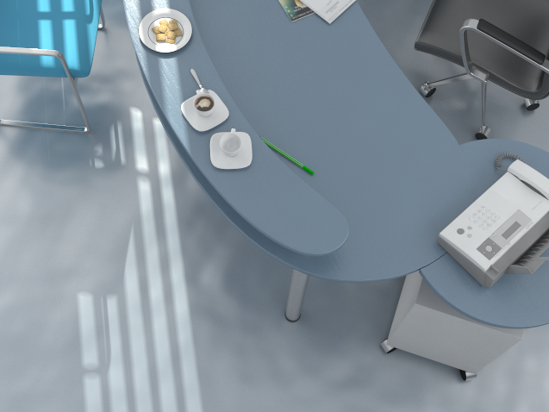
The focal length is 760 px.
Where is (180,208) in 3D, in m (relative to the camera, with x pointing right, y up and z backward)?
(-0.38, -0.01, -3.12)

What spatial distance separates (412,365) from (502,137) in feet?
3.63

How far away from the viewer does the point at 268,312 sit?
2.95 meters

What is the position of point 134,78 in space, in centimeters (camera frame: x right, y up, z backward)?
(-60, 55, -336)

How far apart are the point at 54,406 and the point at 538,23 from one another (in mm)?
2378

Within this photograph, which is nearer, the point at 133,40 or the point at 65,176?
the point at 133,40

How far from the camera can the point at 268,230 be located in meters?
2.12

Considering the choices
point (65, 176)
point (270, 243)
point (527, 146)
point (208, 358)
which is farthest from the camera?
point (65, 176)

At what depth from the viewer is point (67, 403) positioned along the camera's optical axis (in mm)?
2790

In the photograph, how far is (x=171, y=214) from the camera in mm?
3109

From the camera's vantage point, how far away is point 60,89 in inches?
131

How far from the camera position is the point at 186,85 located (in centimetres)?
230

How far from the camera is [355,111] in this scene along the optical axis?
2.45 metres

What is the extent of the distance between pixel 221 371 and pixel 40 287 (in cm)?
77

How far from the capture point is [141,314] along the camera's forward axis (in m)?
2.94

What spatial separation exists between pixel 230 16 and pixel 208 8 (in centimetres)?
8

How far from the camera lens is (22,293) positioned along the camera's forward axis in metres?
2.95

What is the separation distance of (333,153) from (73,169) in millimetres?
1276

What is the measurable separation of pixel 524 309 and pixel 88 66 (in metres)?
1.80

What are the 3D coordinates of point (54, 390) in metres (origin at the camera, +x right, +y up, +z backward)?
(-0.81, -0.68, -2.81)

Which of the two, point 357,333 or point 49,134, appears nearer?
point 357,333

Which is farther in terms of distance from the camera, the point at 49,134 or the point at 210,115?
the point at 49,134

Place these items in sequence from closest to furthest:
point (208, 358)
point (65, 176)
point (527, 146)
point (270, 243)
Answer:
point (270, 243) → point (527, 146) → point (208, 358) → point (65, 176)
